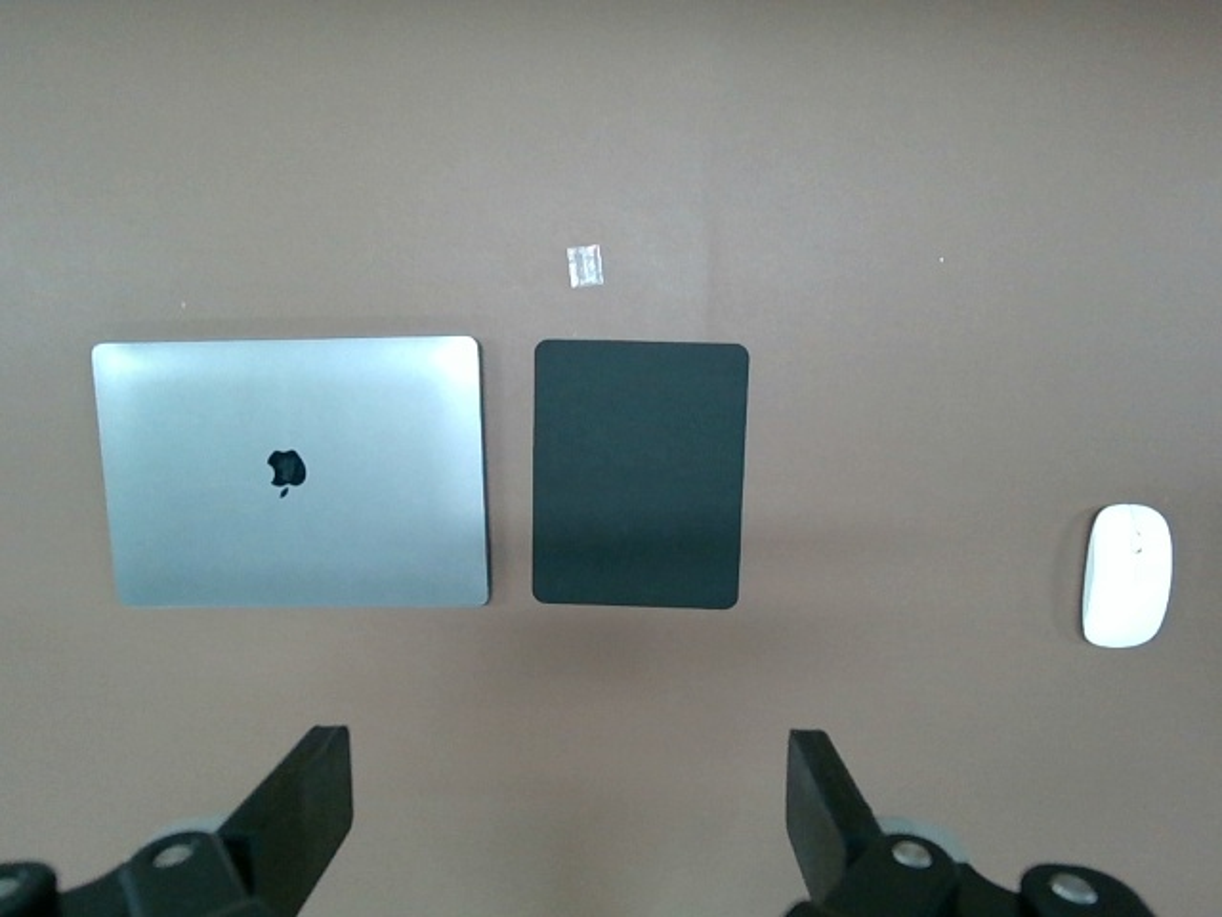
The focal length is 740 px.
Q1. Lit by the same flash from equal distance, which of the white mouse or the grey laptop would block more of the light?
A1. The grey laptop.

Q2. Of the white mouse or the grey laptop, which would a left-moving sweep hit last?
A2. The grey laptop.

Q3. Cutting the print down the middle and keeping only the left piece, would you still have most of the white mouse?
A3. No.

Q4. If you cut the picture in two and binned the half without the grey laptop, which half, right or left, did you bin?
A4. Right.

